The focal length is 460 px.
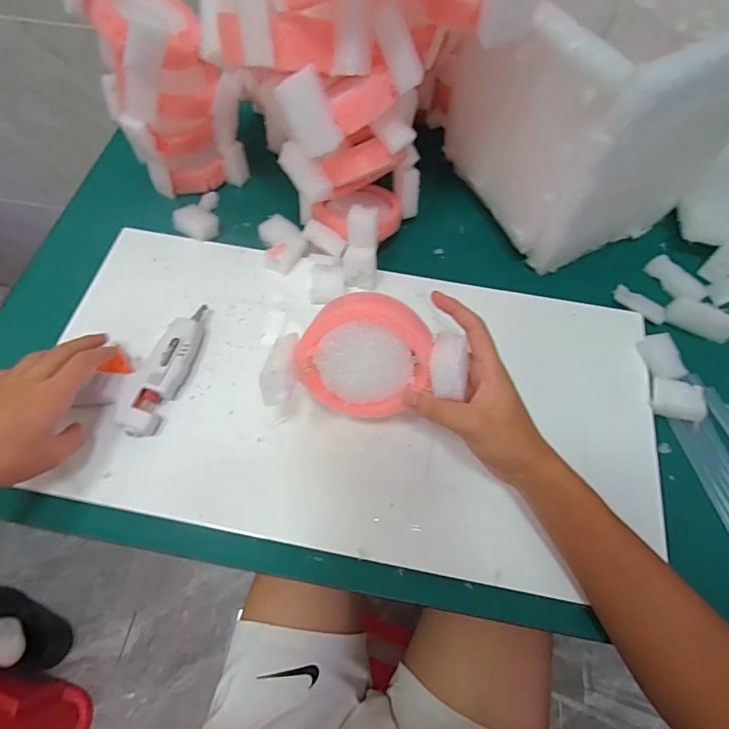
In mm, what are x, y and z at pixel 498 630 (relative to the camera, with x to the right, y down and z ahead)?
(130, 258, 452)

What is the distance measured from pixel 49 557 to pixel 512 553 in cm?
114.8

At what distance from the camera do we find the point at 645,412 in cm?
44.8

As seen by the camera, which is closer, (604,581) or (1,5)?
(604,581)

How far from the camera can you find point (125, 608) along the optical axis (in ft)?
3.51

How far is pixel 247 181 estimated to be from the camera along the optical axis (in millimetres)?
597

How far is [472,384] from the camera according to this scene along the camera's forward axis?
37.4 centimetres

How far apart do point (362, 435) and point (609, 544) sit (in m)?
0.21

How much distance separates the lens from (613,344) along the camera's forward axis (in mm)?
478

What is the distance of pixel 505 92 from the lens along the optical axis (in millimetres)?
446

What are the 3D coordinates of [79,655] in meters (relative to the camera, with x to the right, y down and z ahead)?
(-0.629, 0.642, 1.037)

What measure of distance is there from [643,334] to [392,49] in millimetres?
370

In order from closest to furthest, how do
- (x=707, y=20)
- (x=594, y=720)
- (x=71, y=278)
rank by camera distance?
(x=707, y=20) < (x=71, y=278) < (x=594, y=720)

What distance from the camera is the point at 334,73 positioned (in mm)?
370

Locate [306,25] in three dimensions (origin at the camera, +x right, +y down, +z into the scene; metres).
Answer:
(-0.045, -0.263, 0.355)

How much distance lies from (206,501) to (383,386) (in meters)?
0.19

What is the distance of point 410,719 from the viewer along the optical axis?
1.550 ft

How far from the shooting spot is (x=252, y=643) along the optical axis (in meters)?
0.47

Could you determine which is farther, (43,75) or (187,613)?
(187,613)

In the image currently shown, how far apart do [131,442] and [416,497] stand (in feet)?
0.86

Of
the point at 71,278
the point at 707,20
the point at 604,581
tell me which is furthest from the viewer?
the point at 71,278

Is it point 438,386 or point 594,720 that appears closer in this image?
point 438,386

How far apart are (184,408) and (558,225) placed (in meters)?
0.41
